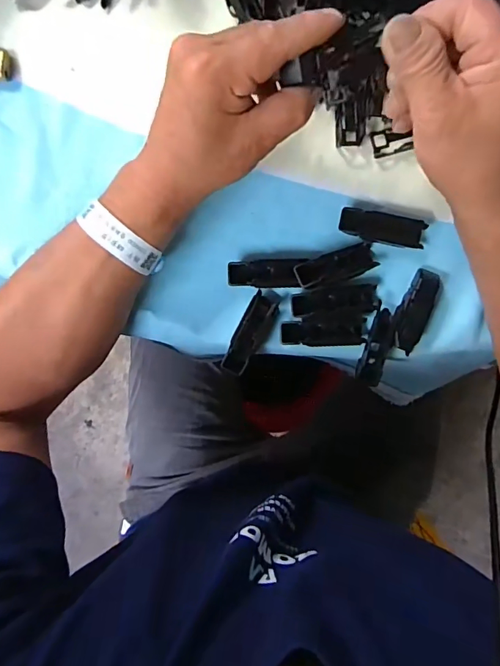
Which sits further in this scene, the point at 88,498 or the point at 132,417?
the point at 88,498

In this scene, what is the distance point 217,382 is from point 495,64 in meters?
0.485

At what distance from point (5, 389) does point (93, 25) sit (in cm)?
29.0

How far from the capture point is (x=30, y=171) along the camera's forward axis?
14.00 inches

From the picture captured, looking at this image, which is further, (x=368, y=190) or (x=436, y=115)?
(x=368, y=190)

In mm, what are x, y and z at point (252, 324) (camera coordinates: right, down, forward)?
(2, -6, 348)

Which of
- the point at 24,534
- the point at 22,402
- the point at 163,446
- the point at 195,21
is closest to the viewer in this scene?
the point at 24,534

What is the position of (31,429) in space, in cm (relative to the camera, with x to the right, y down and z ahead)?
(-15.9, 7.1, 32.5)

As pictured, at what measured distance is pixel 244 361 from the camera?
350 millimetres

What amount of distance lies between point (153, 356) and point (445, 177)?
444mm

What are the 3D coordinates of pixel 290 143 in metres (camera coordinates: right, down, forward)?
(0.032, -0.149, 0.352)

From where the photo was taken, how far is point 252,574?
1.064ft

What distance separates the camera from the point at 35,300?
30.8 cm

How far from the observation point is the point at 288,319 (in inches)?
14.06

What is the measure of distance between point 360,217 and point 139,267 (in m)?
0.172

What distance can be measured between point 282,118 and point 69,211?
193 millimetres

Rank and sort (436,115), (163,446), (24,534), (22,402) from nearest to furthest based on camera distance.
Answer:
1. (436,115)
2. (24,534)
3. (22,402)
4. (163,446)

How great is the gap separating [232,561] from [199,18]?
0.411m

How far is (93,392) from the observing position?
121.1 centimetres

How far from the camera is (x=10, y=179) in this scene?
0.355 metres

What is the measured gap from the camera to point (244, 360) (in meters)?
0.350

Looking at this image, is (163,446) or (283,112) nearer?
(283,112)

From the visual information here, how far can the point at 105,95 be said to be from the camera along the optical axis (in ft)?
1.173
